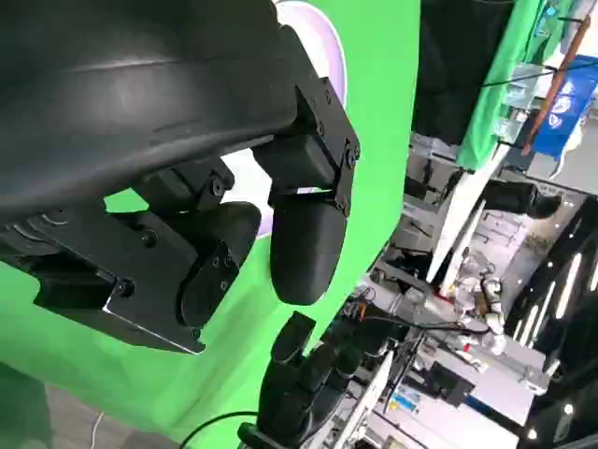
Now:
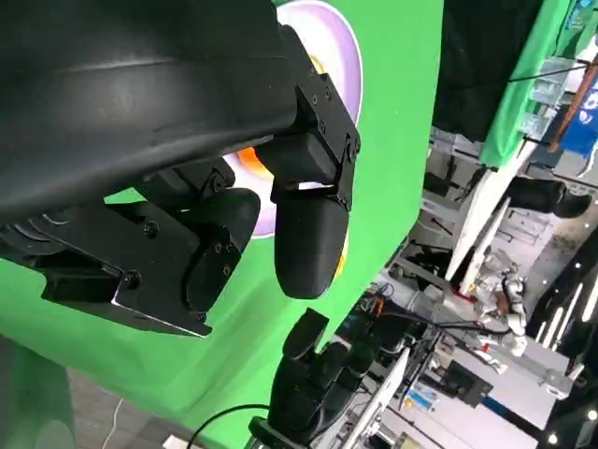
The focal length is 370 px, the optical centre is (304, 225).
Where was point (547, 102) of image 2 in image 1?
[518, 106]
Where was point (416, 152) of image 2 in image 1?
[397, 156]
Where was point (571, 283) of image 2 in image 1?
[544, 282]
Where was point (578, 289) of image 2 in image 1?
[551, 287]
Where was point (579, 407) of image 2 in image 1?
[556, 402]
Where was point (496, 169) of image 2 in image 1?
[473, 172]
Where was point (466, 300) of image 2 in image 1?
[446, 301]
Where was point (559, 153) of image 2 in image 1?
[531, 156]
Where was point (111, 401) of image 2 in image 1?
[90, 418]
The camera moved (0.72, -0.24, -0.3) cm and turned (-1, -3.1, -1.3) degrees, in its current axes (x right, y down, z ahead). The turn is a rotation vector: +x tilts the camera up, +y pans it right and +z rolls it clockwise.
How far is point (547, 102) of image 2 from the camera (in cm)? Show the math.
Match in image 1: (518, 106)
Lens distortion: small
Without the rotation = (518, 106) rotated by (1, 3.1, 1.3) degrees = (550, 100)
Parallax in x = 550 - 547 = 3 px, too small to triangulate
Estimated depth ≈ 89.1 cm
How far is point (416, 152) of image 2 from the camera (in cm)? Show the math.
Match in image 1: (397, 156)
Lens distortion: small
Without the rotation = (397, 156) rotated by (1, 3.1, 1.3) degrees = (421, 151)
Parallax in x = 421 - 416 = 5 px, too small to triangulate
Estimated depth ≈ 66.6 cm
